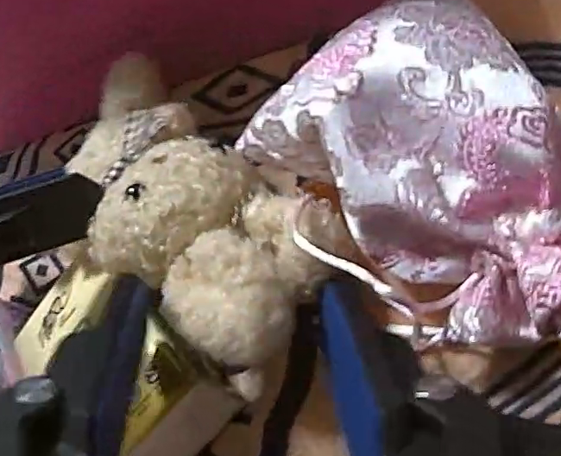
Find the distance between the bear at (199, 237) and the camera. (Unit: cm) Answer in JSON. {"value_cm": 12.8}
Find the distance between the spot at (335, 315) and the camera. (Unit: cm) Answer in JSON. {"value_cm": 10.8}
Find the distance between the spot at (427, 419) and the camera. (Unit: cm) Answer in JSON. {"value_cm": 7.7}
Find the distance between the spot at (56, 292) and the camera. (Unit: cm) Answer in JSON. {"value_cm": 16.2}
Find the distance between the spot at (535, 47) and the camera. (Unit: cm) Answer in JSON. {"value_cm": 12.6}
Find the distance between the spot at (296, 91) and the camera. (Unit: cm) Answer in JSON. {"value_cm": 12.2}
